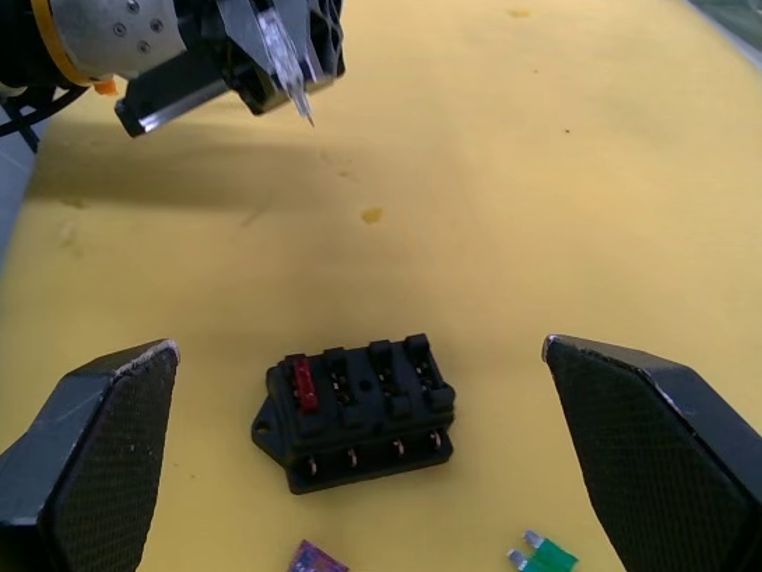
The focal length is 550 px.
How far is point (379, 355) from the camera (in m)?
0.206
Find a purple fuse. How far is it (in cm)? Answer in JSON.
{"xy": [312, 567], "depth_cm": 18.0}
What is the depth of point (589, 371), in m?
0.090
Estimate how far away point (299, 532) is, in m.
0.188
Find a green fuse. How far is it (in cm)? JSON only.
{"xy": [545, 569], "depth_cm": 18.4}
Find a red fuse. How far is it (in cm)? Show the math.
Position in the image: (306, 395)
Opposite edges: (298, 359), (310, 411)
Size in pixels = sqrt((310 - 298)^2 + (411 - 359)^2) = 53 px
Actual size ≈ 1.9 cm
Distance = focal length * actual size / size in pixels = 550 * 1.9 / 53 = 19.7 cm
